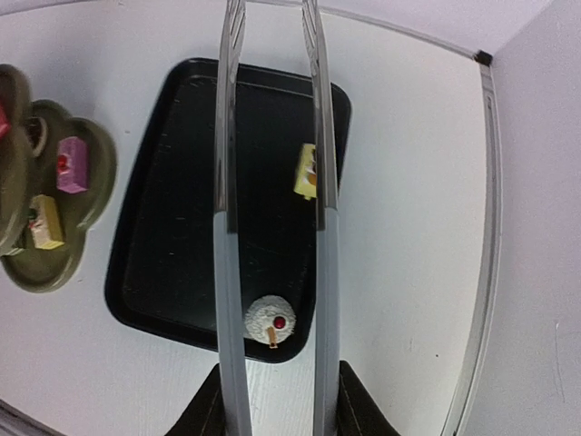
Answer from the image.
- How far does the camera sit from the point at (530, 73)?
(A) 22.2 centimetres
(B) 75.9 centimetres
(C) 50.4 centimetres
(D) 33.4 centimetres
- D
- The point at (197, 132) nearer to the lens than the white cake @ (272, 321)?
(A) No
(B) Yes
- A
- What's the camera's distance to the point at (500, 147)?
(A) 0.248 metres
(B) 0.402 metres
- B
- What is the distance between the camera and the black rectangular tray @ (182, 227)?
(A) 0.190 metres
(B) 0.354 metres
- B
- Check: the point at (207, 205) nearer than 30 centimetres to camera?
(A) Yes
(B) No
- B
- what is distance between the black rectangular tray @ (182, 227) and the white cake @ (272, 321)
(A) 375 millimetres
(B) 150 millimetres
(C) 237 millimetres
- B
